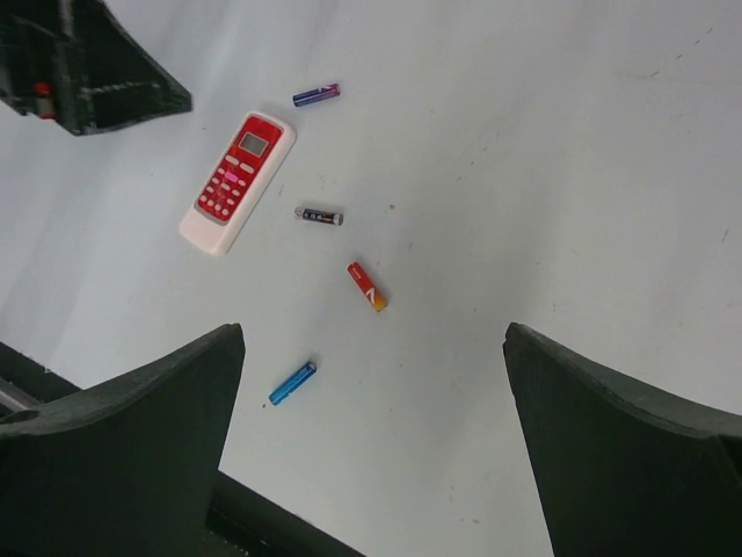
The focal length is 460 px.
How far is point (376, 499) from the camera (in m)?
0.32
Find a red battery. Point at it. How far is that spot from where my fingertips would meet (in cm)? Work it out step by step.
Where the fingertips would meet: at (372, 333), depth ≈ 14.9 cm
Red battery: at (375, 296), depth ≈ 34.3 cm
Forward = object depth - fingertip depth = 34.3 - 14.9 = 19.4 cm
Right of the fingertips ≈ 0.0 cm
Down from the fingertips ≈ -0.6 cm
Straight-line distance = √(forward² + right² + down²) = √(19.4² + 0.0² + (-0.6)²) = 19.4 cm
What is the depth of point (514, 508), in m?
0.29
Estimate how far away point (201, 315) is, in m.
0.40
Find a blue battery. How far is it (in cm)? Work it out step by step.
Pixel: (295, 382)
Edges: (270, 402), (314, 364)
Size in the image = √((314 - 270)² + (402 - 364)²) = 58 px
Real size ≈ 4.6 cm
Distance from the camera = focal length × real size / size in the image = 460 × 4.6 / 58 = 36.5 cm
